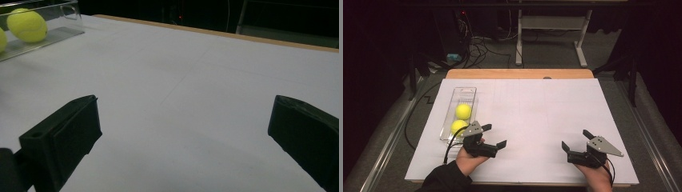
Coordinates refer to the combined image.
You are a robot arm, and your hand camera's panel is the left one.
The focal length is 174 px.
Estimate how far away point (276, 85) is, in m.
0.250
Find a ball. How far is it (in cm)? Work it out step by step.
Pixel: (26, 25)
Endpoints: (17, 37), (38, 13)
Span in pixels = √((38 - 17)² + (37 - 13)²) = 32 px
Actual span ≈ 6.0 cm
Distance = focal length × actual span / span in pixels = 174 × 6.0 / 32 = 32.6 cm
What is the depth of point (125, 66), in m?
0.298
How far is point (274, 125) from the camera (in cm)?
7.8
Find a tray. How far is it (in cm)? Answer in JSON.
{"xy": [51, 37], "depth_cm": 37.7}
